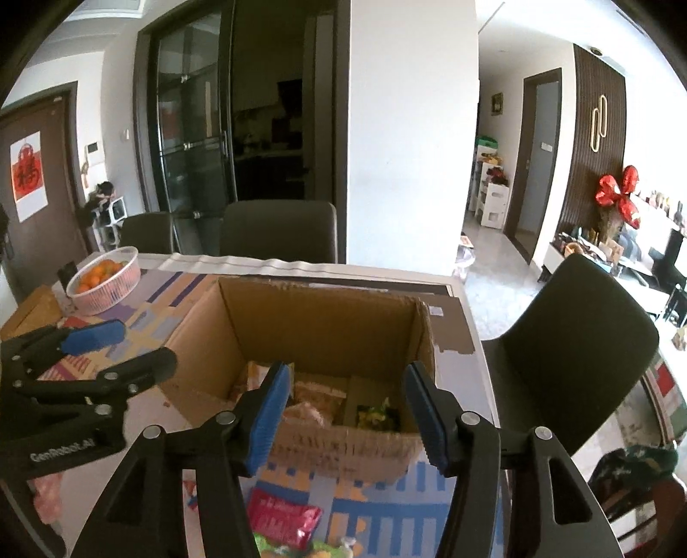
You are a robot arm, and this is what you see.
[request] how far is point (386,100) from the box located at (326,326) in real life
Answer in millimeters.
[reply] Just about 1140 mm.
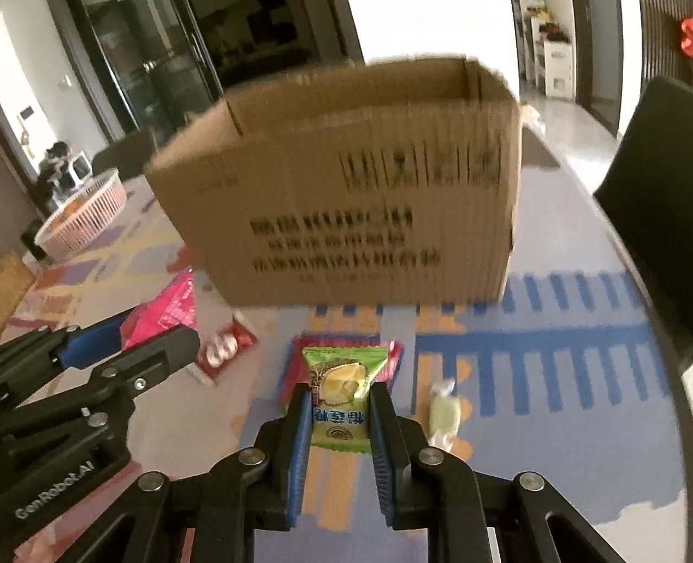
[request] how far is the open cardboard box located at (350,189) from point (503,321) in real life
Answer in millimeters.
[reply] Just about 142 mm.
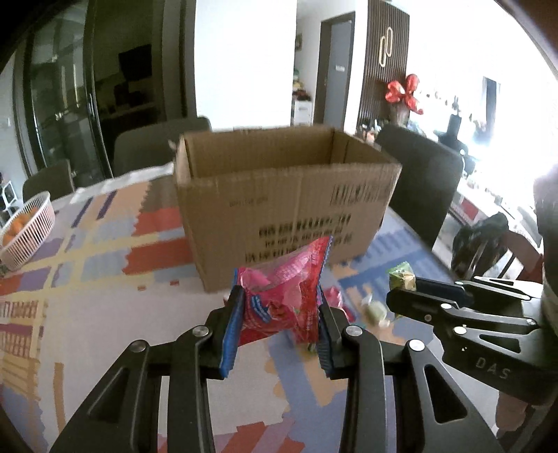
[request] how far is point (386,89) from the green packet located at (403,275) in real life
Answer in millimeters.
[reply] Just about 2762 mm.
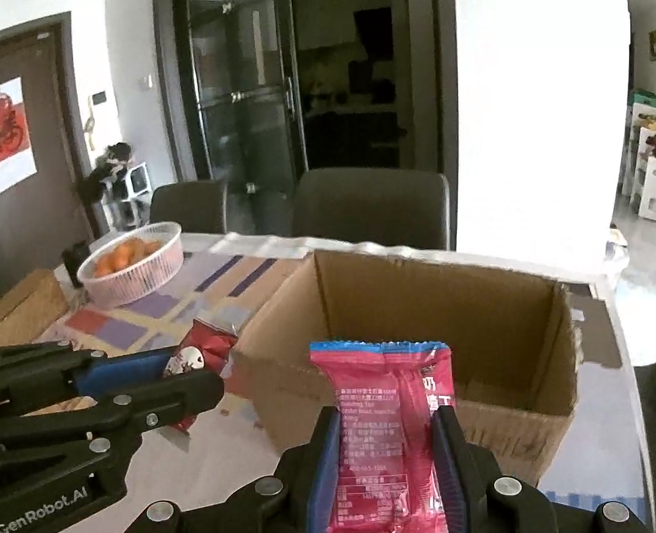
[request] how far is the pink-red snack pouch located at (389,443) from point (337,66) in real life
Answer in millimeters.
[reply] Just about 1823 mm.
